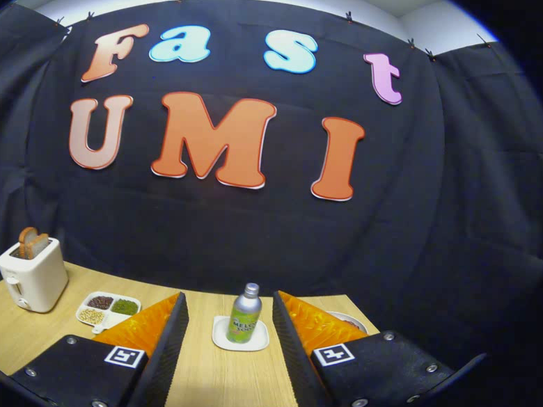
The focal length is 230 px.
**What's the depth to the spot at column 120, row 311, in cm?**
~43.1cm

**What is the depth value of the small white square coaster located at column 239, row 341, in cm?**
~43.6cm

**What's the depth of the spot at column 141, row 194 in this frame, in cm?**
~67.4cm

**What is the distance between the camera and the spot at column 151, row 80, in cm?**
~60.2cm

